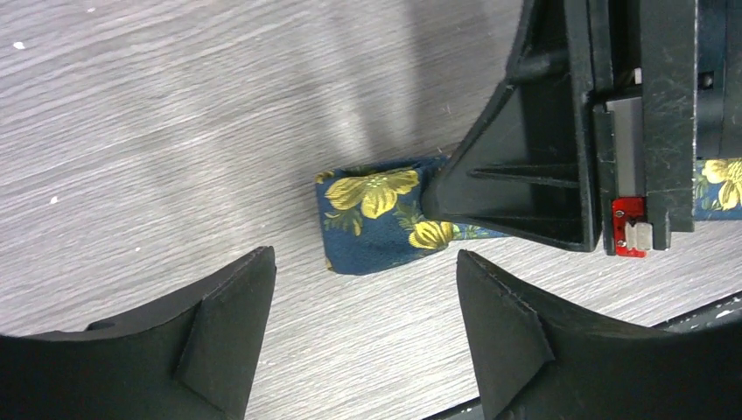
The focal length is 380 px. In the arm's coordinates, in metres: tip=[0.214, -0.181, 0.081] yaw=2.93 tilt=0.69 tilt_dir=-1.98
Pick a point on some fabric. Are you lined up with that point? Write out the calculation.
Fabric: at (380, 235)
Spot straight below the gripper: (356, 239)
Gap right in the picture: about 0.012 m
Gap up in the picture: about 0.003 m
Picture right, in the arm's axes = (cos(yaw), sin(yaw)) = (cos(2.93), sin(2.93)) = (-0.978, 0.210)
Picture up, in the arm's axes = (-sin(yaw), cos(yaw)) = (-0.210, -0.978)
Move = gap right * picture right + gap up * picture up = 0.012 * (-0.978, 0.210) + 0.003 * (-0.210, -0.978) = (-0.012, 0.000) m
New position = tip + move = (0.214, -0.181) + (-0.012, 0.000) = (0.202, -0.181) m
Length of the move = sqrt((-0.012)^2 + 0.000^2) = 0.012 m
Lined up (within 0.02 m)? 0.012 < 0.02, so yes
